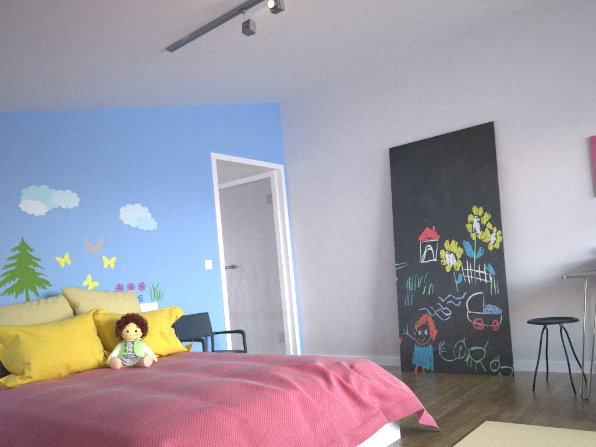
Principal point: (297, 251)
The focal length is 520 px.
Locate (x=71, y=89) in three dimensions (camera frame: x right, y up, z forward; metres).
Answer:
(-1.43, 1.03, 3.26)

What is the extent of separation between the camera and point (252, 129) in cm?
526

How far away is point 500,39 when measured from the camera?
415 cm

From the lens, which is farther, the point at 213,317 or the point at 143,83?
the point at 213,317

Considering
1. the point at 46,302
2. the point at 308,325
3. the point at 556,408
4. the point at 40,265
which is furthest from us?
the point at 308,325

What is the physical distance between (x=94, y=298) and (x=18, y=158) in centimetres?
107

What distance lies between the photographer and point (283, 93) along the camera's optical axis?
519 centimetres

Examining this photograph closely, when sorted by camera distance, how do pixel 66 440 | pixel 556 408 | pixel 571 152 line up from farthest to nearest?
1. pixel 571 152
2. pixel 556 408
3. pixel 66 440

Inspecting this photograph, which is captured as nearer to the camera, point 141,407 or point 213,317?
point 141,407

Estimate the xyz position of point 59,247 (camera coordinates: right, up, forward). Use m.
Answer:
(-1.66, 0.03, 3.59)

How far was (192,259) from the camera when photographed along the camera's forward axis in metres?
4.49

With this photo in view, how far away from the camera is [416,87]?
4621 millimetres

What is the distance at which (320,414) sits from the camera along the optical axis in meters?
2.18

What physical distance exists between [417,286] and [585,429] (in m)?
2.01

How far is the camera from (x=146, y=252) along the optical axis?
413cm

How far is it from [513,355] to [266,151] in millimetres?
3057

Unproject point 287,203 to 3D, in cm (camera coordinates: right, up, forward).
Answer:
(-11, 52, 558)

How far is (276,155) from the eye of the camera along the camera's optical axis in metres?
5.52

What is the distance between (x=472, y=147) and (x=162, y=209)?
8.60 ft

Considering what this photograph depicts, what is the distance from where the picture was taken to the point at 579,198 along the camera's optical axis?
381 centimetres

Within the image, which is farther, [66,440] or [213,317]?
[213,317]

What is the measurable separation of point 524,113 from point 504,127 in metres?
0.18

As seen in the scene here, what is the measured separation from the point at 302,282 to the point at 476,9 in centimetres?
300
